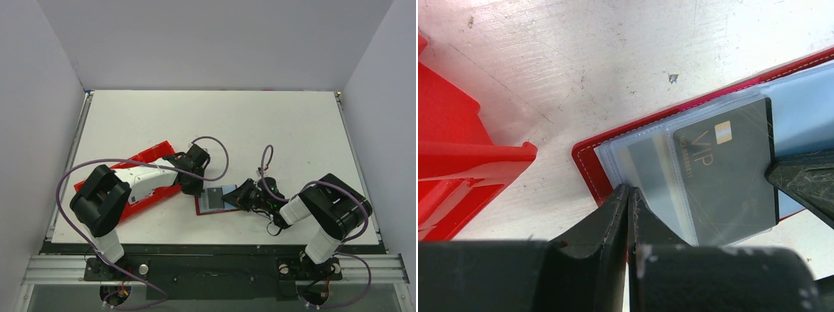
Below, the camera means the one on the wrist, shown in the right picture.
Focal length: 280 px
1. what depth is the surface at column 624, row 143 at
That's 5.5 inches.
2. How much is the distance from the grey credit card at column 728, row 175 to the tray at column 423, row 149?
My estimate is 5.4 inches.
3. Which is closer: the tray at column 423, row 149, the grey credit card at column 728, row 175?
The tray sits closer.
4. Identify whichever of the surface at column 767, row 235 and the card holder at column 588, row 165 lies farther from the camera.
The surface at column 767, row 235.
